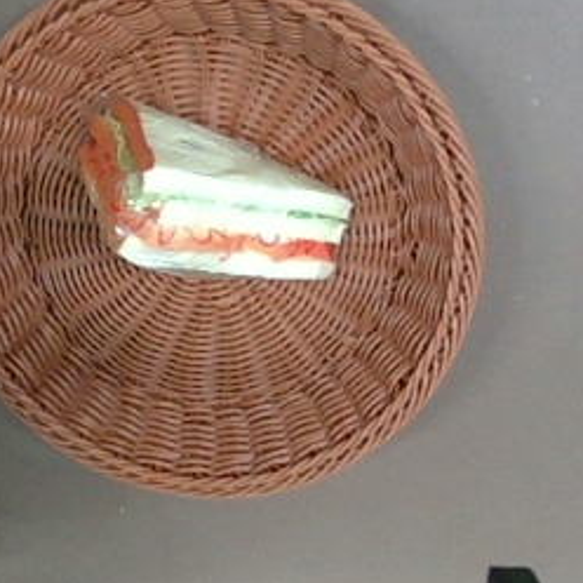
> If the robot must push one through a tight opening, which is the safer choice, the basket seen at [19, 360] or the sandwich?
the sandwich
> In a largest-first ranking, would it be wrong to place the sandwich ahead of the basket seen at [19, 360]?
yes
